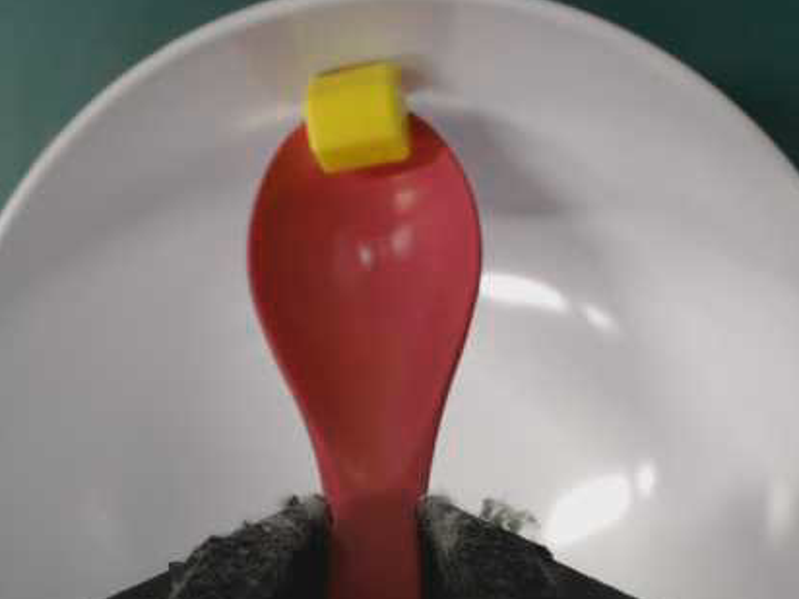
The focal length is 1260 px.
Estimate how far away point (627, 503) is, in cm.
23.1
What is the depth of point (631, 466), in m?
0.232
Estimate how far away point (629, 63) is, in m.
0.176
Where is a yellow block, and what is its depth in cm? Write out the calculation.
Pixel: (357, 115)
Endpoints: (307, 126), (406, 108)
Size in the image = sqrt((406 - 307)^2 + (126 - 108)^2) = 101 px
Actual size: about 1.5 cm
Depth = focal length * actual size / size in the image = 1260 * 1.5 / 101 = 18.7 cm
